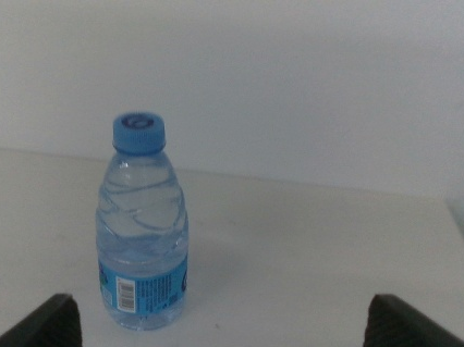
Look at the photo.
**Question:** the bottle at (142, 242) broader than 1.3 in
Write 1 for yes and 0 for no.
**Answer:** 1

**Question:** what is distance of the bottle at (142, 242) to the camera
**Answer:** 12.6 in.

